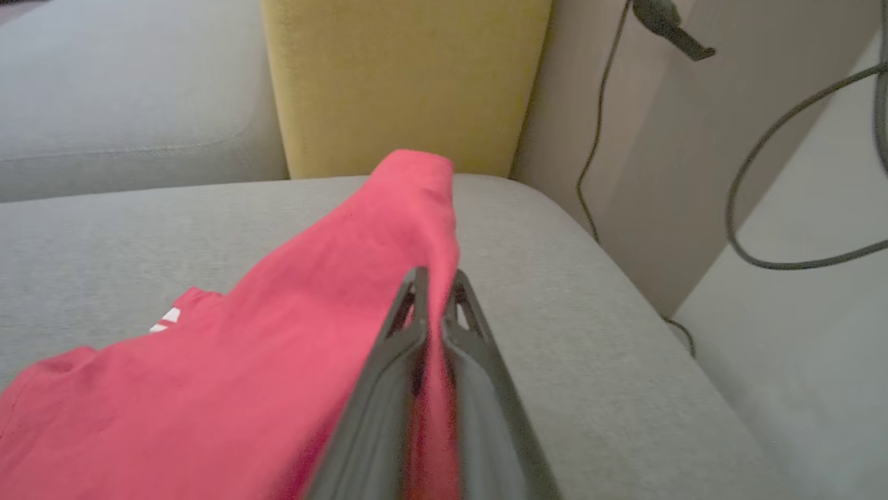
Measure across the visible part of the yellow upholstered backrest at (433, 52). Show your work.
Actual size ≈ 29.7 cm
Edge pixels: (269, 52), (539, 52)
Size in pixels = 539 − 269 = 270 px
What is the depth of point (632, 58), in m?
0.327
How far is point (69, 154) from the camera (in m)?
0.448
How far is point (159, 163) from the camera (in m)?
0.483
